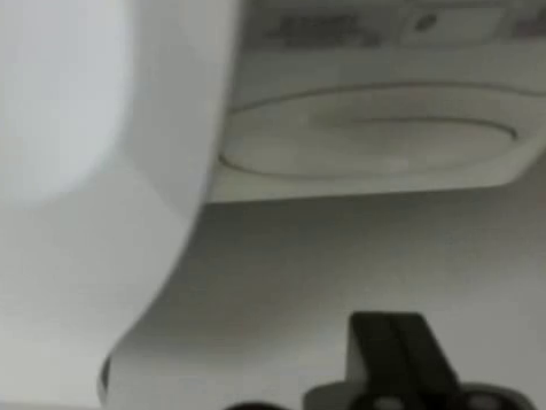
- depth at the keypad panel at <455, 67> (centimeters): 16.2
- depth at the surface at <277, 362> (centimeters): 21.4
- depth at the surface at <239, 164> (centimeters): 18.5
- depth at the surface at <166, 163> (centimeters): 10.7
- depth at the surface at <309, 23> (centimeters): 14.3
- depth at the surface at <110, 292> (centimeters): 13.4
